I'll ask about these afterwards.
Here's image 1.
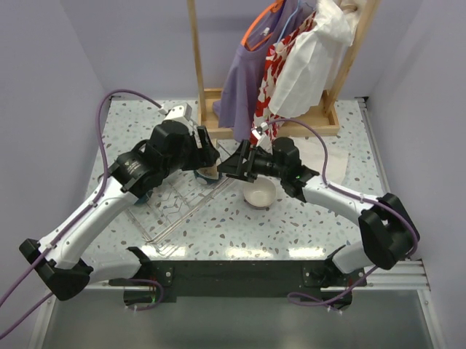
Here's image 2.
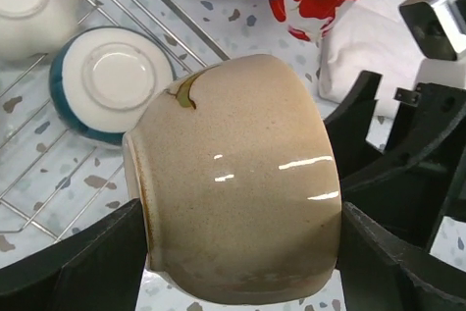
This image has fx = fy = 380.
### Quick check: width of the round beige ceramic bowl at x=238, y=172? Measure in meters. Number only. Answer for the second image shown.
0.069

